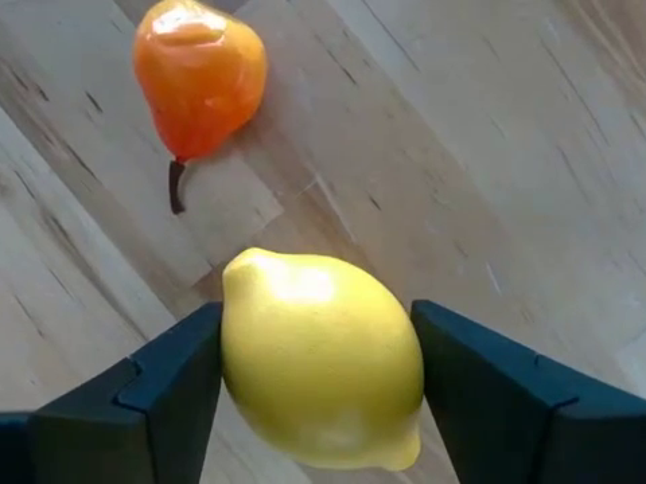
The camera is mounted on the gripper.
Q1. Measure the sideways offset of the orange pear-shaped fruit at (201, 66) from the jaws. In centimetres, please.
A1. Something like 2.9 centimetres left.

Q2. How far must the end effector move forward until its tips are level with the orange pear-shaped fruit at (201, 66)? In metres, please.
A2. Close to 0.006 metres.

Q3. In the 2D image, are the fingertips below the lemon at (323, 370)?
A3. No.

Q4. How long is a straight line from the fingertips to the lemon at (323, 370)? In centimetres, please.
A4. The gap is 2.5 centimetres.

